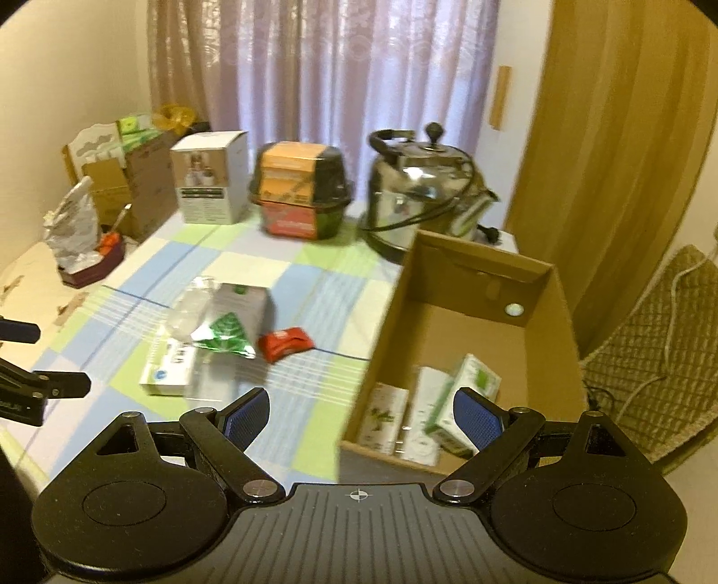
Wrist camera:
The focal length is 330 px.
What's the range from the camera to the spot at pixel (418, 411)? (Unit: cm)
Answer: 37.4 centimeters
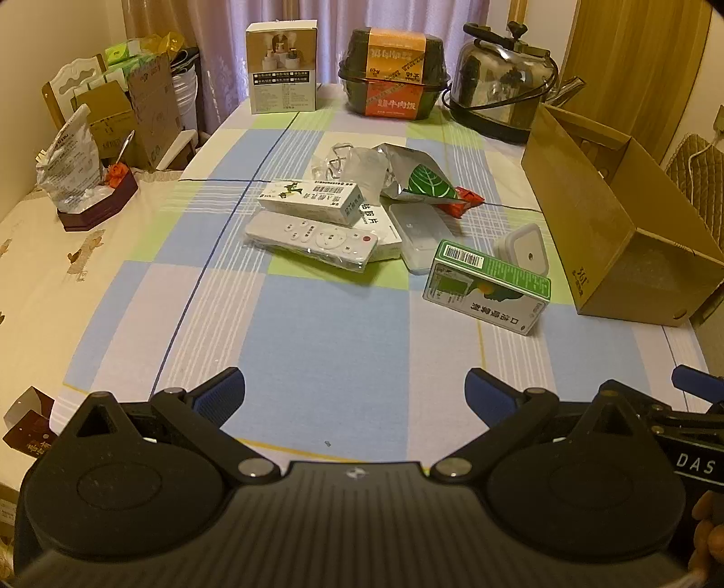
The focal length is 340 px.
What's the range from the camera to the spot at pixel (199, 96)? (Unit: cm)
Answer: 140.1 centimeters
